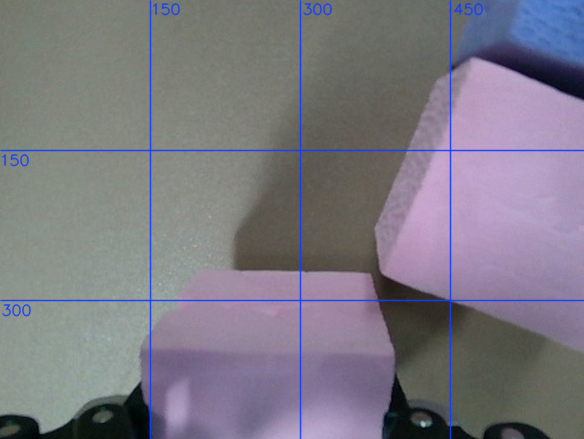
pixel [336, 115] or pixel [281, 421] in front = pixel [281, 421]
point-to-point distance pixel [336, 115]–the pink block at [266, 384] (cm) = 10.0
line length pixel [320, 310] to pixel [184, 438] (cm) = 4.9
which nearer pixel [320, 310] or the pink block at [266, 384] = pink block at [266, 384]
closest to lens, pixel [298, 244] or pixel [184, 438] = pixel [184, 438]
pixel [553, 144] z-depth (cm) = 11.4
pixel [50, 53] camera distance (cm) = 18.4
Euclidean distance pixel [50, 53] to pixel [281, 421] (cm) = 15.8
